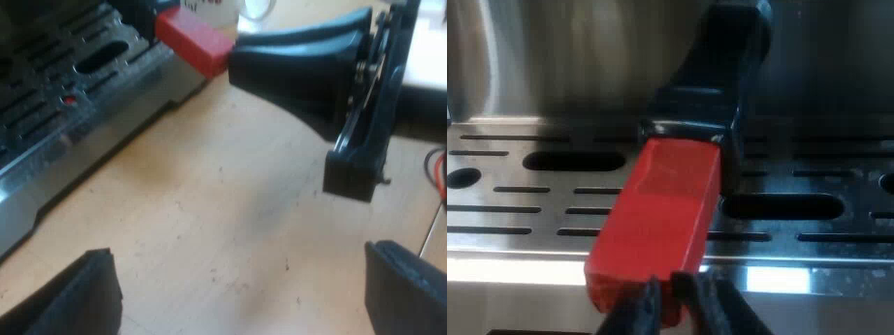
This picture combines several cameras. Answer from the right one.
What's the camera-distance offset of the espresso machine at 565,34 beyond point 653,128?
Answer: approx. 15.9 centimetres
How far is point 482,42 from where the picture was taken?
Answer: approx. 33.4 centimetres
At what distance from the camera does point 625,303 appear?
Answer: approx. 9.9 centimetres
depth of point 540,258
Answer: approx. 26.2 centimetres
Find the depth of point 748,284.
Answer: approx. 24.3 centimetres
is the camera less than 9.1 centimetres away from point 618,243
Answer yes or no.
Answer: no
From the espresso machine at 565,34, how far is point 540,258?
Answer: approx. 12.9 centimetres
Quick one: depth of point 493,296?
Answer: approx. 25.8 centimetres
